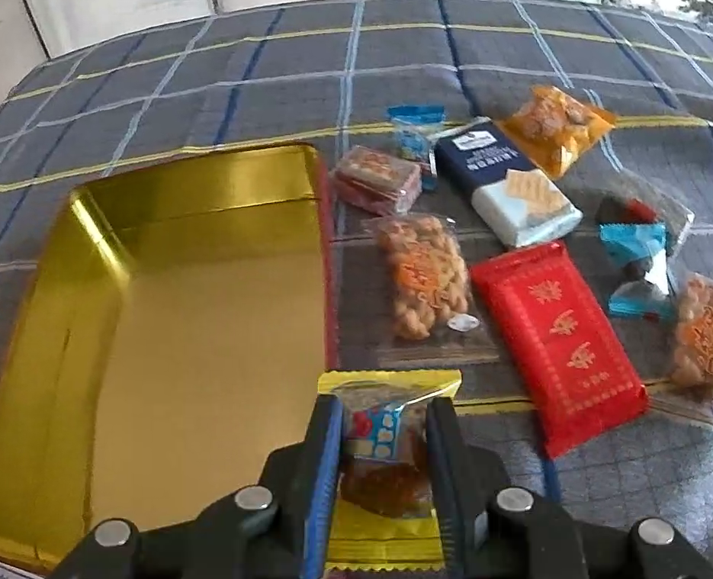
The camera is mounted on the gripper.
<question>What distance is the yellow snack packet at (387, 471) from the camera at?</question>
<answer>About 0.102 m</answer>
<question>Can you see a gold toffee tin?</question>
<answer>Yes</answer>
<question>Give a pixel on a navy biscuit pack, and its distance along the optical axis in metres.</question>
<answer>(505, 193), 0.274 m</answer>
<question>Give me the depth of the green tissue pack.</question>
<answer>Green tissue pack not visible</answer>
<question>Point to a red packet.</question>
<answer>(559, 338)</answer>
